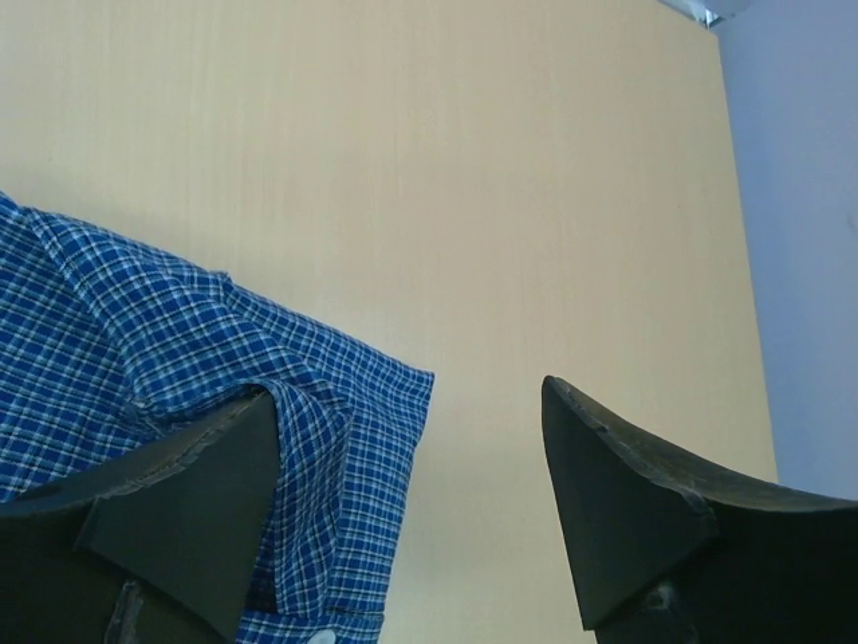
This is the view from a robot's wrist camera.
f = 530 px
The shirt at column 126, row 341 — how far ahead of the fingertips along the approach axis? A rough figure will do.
Approximately 0.03 m.

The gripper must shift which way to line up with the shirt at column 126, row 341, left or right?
Left, no doubt.

